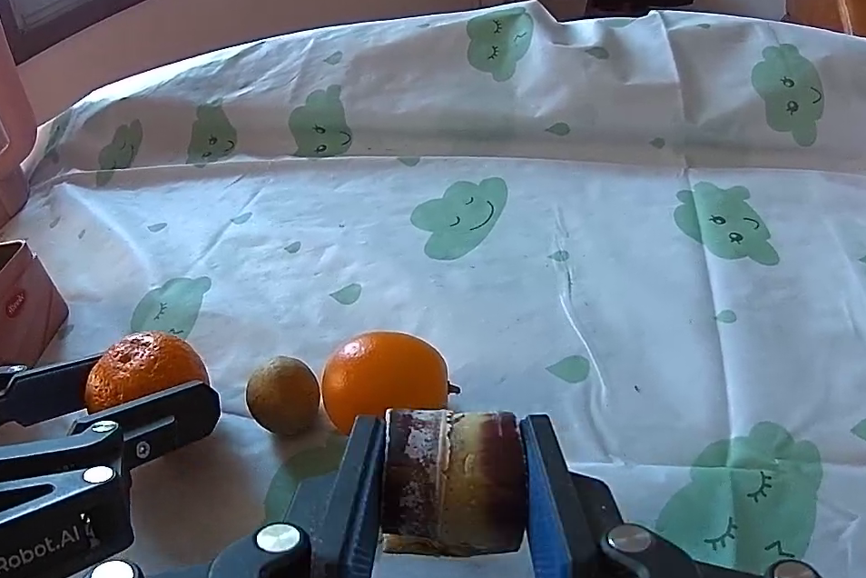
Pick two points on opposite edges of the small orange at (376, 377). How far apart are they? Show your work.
Actual span ≈ 3.9 cm
Opposite edges: (321, 392), (443, 360)
Span in pixels = √((443 − 321)² + (392 − 360)²) = 126 px
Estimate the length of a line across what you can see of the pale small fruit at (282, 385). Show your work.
Actual span ≈ 2.6 cm
Opposite edges: (282, 356), (282, 435)
Span in pixels = 435 − 356 = 79 px
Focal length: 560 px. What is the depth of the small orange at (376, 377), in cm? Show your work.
Distance = focal length × actual span ÷ span in pixels = 560 × 3.9 ÷ 126 = 17.3 cm
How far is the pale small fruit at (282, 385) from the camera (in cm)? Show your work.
Distance = focal length × actual span ÷ span in pixels = 560 × 2.6 ÷ 79 = 18.4 cm
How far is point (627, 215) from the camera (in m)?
0.25
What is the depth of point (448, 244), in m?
0.25
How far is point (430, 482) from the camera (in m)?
0.10
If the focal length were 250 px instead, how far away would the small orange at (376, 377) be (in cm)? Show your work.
Distance = focal length × actual span ÷ span in pixels = 250 × 3.9 ÷ 126 = 7.7 cm
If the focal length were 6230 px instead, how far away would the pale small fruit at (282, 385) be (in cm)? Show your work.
Distance = focal length × actual span ÷ span in pixels = 6230 × 2.6 ÷ 79 = 205.0 cm
